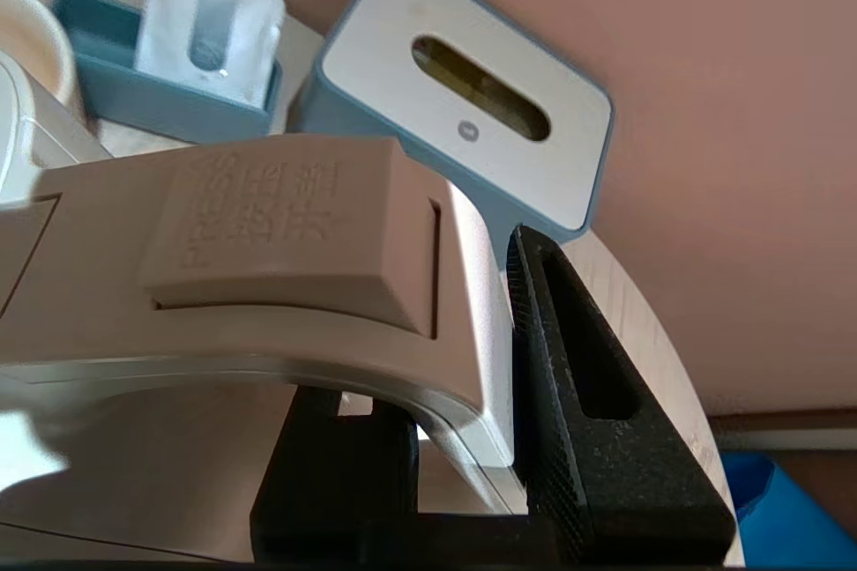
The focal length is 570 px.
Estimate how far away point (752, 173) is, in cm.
37.2
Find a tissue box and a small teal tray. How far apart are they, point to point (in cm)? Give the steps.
Tissue box: at (431, 77), depth ~ 29.9 cm
Small teal tray: at (133, 99), depth ~ 28.7 cm
Offset across the image ~ 15.2 cm
Depth offset = 29.9 - 28.7 = 1.2 cm
Total distance = sqrt(offset across the image**2 + depth offset**2) = sqrt(15.2**2 + 1.2**2) = 15.2 cm
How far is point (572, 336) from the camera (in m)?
0.09
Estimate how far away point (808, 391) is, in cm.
61.6
